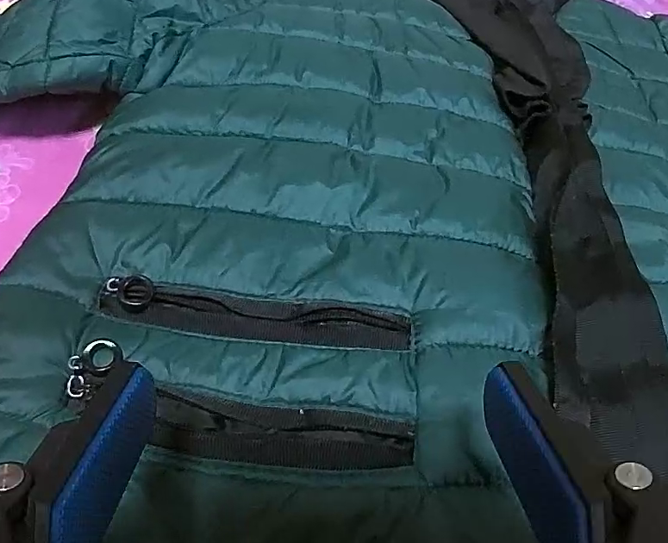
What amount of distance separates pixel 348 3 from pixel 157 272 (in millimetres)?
249

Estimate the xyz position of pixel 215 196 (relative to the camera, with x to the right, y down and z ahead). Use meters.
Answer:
(-0.049, -0.030, 0.212)

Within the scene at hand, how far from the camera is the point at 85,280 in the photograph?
183mm

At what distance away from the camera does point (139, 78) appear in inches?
10.34

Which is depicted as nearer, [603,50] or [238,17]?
[238,17]

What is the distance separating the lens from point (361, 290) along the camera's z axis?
190 mm

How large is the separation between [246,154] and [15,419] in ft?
0.475

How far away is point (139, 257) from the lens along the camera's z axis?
0.631 feet

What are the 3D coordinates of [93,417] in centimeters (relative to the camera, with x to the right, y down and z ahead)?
(-4.5, 2.9, 9.1)

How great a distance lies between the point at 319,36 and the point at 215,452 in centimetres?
24.9

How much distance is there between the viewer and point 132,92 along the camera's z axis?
26.4cm

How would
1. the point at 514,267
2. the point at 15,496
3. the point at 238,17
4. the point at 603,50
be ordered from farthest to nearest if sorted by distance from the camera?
the point at 603,50 > the point at 238,17 > the point at 514,267 > the point at 15,496

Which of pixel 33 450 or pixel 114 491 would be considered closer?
pixel 114 491

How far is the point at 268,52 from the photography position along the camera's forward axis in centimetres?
28.0

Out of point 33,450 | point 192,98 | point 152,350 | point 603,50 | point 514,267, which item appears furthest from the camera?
point 603,50

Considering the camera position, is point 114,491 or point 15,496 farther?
point 114,491

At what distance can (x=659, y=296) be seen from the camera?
0.198 metres

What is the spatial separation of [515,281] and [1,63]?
0.284m

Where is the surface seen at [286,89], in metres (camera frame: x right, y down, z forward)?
(-0.024, -0.093, 0.261)

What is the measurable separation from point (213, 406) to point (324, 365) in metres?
0.038

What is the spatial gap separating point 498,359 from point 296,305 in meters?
0.072

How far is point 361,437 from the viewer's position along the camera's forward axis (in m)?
0.154

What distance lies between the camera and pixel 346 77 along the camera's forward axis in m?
0.273
